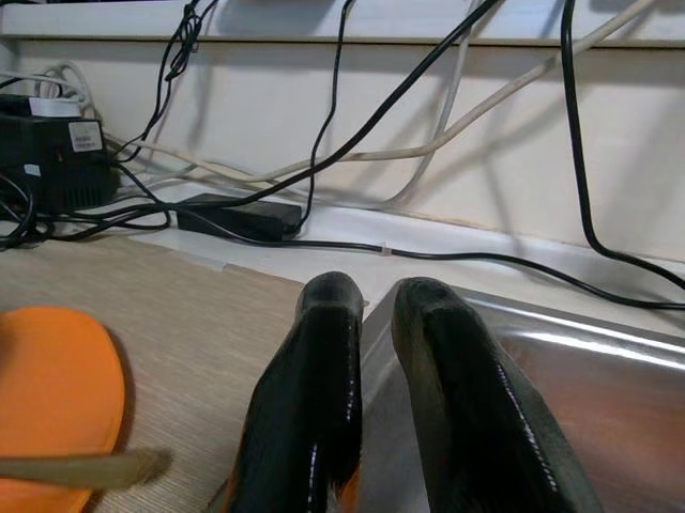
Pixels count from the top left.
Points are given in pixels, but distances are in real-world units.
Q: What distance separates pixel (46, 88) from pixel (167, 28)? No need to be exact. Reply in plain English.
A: Taking depth into account, pixel (46, 88) and pixel (167, 28) are 9 inches apart.
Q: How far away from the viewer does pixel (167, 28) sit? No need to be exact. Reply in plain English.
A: The distance from the camera to pixel (167, 28) is 18 inches.
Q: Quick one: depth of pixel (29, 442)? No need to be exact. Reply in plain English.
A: From where the picture was taken, pixel (29, 442) is about 8 inches away.
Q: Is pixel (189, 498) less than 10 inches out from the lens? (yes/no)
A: yes
